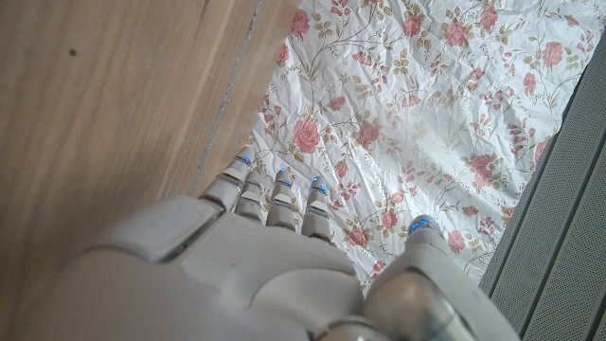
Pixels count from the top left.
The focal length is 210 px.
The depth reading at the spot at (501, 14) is 55.7 cm.
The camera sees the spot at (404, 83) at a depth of 57.6 cm.
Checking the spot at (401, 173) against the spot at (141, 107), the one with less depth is the spot at (141, 107).
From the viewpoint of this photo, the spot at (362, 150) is 59.6 cm away.
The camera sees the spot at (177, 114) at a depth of 19.7 cm.
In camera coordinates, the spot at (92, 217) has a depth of 14.4 cm.
